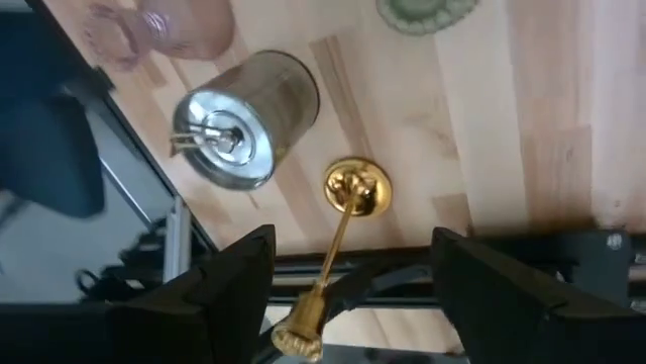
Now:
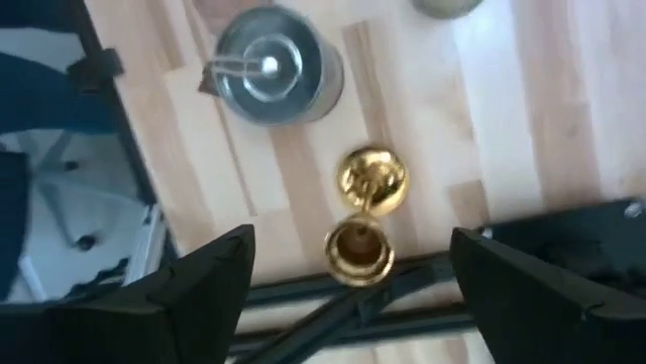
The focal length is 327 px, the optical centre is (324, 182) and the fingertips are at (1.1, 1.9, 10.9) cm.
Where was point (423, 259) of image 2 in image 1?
[406, 254]
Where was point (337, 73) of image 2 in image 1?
[312, 94]
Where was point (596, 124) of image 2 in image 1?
[597, 146]
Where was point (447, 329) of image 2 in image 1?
[434, 305]
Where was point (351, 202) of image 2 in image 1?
[338, 207]
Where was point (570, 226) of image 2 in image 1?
[552, 248]
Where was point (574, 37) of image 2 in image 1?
[585, 51]
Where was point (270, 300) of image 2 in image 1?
[287, 273]
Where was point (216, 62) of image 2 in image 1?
[177, 138]
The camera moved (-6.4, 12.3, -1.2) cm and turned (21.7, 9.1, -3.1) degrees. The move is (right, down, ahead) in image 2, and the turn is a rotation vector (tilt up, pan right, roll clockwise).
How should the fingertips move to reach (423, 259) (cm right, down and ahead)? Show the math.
In image 1: (406, 254)
Lens distortion: small
Without the rotation = (406, 254) rotated by (-21.7, -9.1, 3.1) degrees = (353, 403)
Shift in y = 403 - 259 = 144 px
Pixels from centre = 403 - 182 = 221 px
Depth = (focal length * move down - pixels from centre * move ahead) / shift = (327 * 12.3 - 221 * (-1.2)) / 144 = (4022.1 - (-265.2)) / 144 = 4287.3 / 144 = 29.8 cm
Right of the camera = (x - centre x) * depth / focal length = (423 - 324) * 29.8 / 327 = 9.0 cm
Down from the camera = (y - centre y) * depth / focal length = (259 - 182) * 29.8 / 327 = 7.0 cm
From the fingertips = (right, down, depth) - fingertips = (9.0, 7.0, 29.8) - (1.1, 1.9, 10.9) = (7.9, 5.1, 18.9) cm
If I closed now, would that point be between the fingertips? no
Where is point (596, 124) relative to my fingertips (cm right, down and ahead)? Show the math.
In image 1: (597, 146)
Lens distortion: small
Without the rotation = (597, 146) rotated by (-21.7, -9.1, 3.1) degrees = (525, 282)
Shift in y = 282 - 124 = 158 px
Pixels from centre = 282 - 182 = 100 px
Depth = (focal length * move down - pixels from centre * move ahead) / shift = (327 * 12.3 - 100 * (-1.2)) / 158 = (4022.1 - (-120)) / 158 = 4142.1 / 158 = 26.2 cm
Right of the camera: about 22.1 cm
Down from the camera: about -4.7 cm
From the fingertips = (right, down, depth) - fingertips = (22.1, -4.7, 26.2) - (1.1, 1.9, 10.9) = (21.0, -6.6, 15.3) cm
If I closed now, would that point be between the fingertips? no
